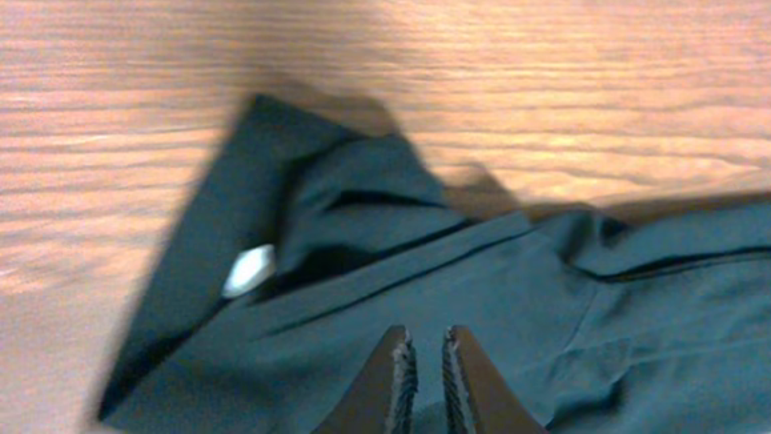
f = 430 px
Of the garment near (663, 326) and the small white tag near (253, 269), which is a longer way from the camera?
The garment

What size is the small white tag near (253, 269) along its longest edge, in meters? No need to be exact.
Around 0.03 meters

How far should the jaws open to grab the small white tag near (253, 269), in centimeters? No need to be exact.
Around 2 centimeters

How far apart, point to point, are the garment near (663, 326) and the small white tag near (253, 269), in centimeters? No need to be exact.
Around 26 centimeters

